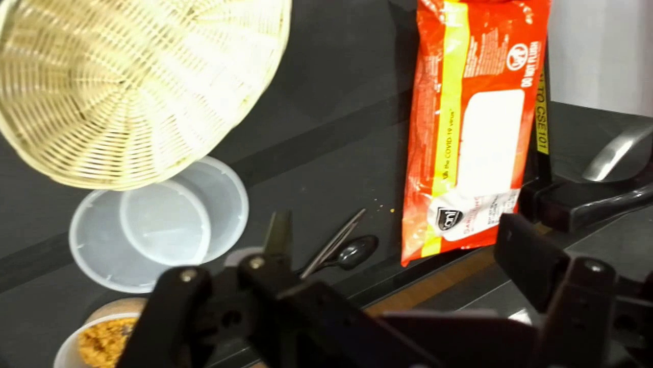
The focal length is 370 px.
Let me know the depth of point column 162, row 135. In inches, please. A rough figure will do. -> 13 inches
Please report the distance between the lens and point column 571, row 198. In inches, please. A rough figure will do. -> 17 inches
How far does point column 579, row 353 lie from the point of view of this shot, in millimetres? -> 73 millimetres
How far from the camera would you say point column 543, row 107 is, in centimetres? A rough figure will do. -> 44 centimetres
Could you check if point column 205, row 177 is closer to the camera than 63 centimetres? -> yes
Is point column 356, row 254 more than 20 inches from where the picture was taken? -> no
